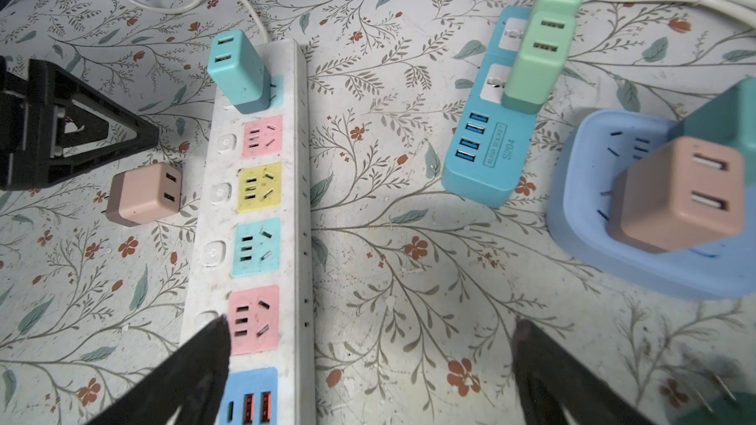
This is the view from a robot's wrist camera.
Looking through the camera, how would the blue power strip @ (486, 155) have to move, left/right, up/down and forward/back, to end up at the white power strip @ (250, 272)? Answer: Left 6.2 inches, down 2.9 inches and back 0.2 inches.
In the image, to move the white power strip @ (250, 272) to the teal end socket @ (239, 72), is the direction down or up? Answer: Up.
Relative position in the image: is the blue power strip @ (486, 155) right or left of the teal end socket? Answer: Right.
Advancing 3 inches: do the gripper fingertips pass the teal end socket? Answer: No.
